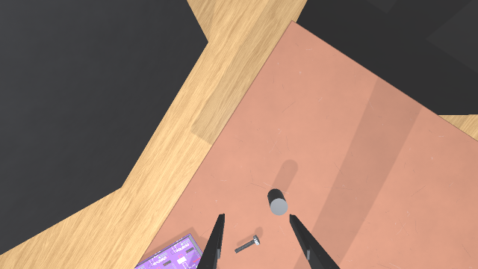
The Euclidean distance from the gripper fingertips to the bolt is 343 millimetres.
In the wrist view, the vertical jog that puts the tool tip in line with the spot at (246, 260) is 245 millimetres down.
With the gripper as reference, the cylinder sits to the right.
I can touch the spot at (269, 83) with my fingertips by moving 48 millimetres right, 125 millimetres up and 297 millimetres forward.
The gap from the gripper tips to the spot at (421, 152) is around 449 millimetres.
